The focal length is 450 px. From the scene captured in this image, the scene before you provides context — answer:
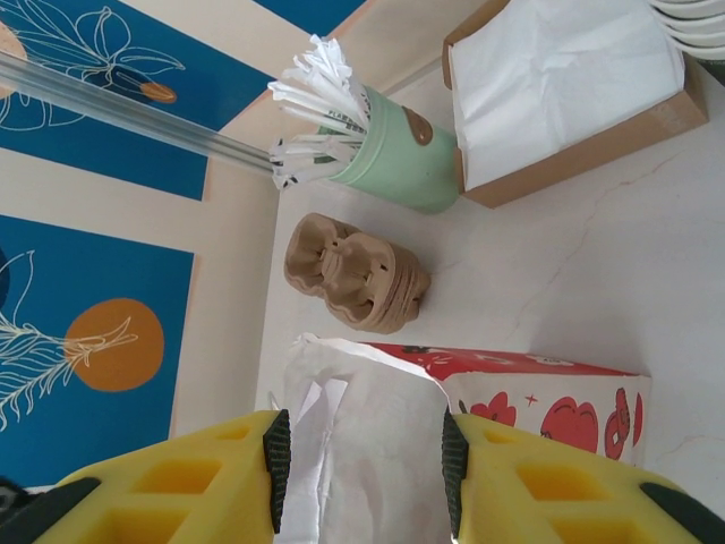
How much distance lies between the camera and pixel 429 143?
0.492m

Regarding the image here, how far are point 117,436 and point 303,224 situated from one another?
0.506m

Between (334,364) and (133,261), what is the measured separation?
0.681 metres

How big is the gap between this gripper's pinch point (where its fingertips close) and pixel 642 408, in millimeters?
328

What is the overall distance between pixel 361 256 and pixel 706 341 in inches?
13.59

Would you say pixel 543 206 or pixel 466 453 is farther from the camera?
pixel 543 206

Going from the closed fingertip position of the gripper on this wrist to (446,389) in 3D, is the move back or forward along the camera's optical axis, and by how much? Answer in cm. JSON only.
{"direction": "forward", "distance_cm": 9.4}

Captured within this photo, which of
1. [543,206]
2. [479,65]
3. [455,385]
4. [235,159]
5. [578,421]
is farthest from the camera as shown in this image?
[235,159]

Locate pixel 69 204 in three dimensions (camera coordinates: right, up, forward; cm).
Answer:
(-49.6, 11.5, 75.3)

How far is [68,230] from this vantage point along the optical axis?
747mm

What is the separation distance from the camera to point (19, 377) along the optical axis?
685 millimetres

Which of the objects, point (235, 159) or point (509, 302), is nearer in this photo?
point (509, 302)

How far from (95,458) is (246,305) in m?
0.377

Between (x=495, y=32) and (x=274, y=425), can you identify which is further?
(x=495, y=32)

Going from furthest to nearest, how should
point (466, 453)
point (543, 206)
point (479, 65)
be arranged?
point (479, 65)
point (543, 206)
point (466, 453)

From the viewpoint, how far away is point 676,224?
0.353 m

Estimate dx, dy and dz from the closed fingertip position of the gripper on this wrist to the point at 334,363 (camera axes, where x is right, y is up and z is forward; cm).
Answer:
(-1.6, -2.0, 17.0)

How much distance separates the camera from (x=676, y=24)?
0.254 m

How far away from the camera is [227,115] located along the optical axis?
0.835 m

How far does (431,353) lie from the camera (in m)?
0.247

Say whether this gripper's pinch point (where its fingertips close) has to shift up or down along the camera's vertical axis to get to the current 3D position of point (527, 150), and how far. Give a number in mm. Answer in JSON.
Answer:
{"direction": "up", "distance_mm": 149}

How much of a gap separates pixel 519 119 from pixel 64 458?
0.824 metres

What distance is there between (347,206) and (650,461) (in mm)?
518

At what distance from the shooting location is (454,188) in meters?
0.528

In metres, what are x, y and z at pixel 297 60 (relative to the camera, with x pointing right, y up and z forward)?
(-0.067, 0.225, 0.471)

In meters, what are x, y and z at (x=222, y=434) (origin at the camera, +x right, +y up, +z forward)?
(-0.024, -0.028, 0.077)

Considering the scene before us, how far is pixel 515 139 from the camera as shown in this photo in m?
0.434
